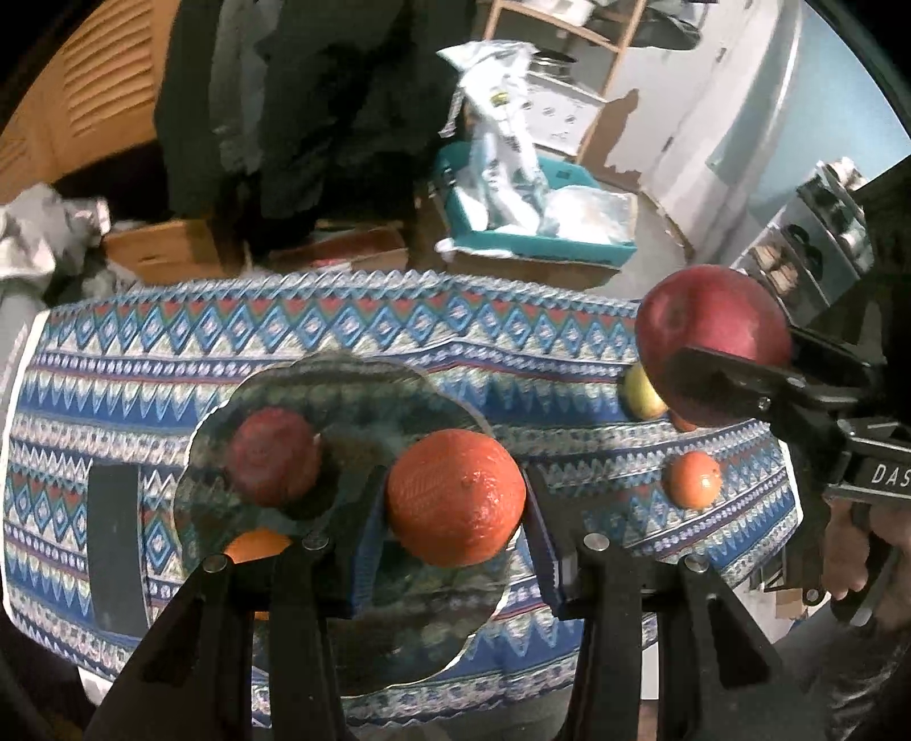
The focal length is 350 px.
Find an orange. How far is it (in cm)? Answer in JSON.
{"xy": [456, 487], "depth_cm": 9.2}
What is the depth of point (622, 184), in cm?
154.7
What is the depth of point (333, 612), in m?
0.062
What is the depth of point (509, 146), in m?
0.430
